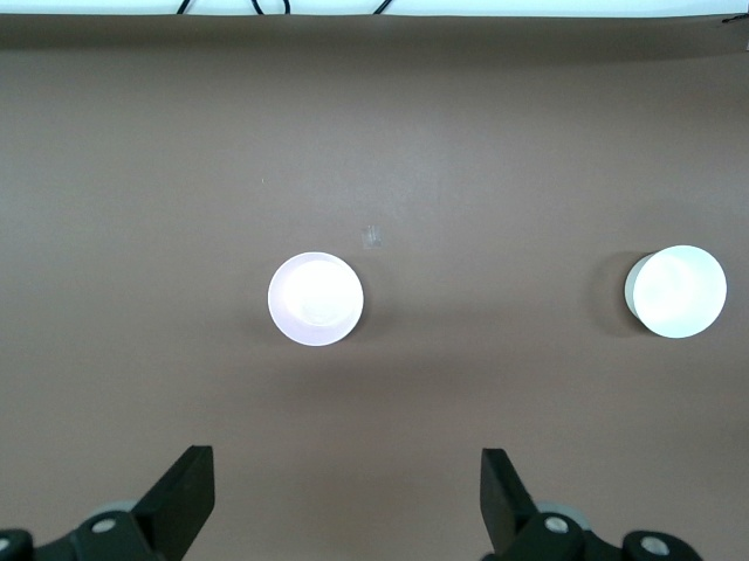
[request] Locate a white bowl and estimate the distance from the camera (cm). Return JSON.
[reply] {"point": [677, 292], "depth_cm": 59.8}
